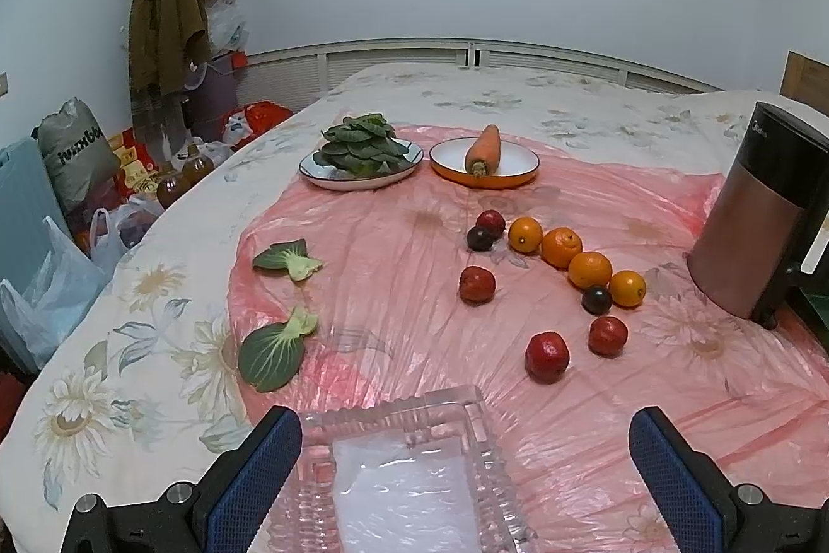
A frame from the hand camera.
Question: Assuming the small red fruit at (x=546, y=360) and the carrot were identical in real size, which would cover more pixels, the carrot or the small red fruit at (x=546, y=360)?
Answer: the small red fruit

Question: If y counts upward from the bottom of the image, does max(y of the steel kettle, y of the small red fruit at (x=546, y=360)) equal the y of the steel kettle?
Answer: yes

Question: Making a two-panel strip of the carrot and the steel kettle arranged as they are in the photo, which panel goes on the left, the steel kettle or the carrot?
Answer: the carrot

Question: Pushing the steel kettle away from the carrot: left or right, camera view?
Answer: right

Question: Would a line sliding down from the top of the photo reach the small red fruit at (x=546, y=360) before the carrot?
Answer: no

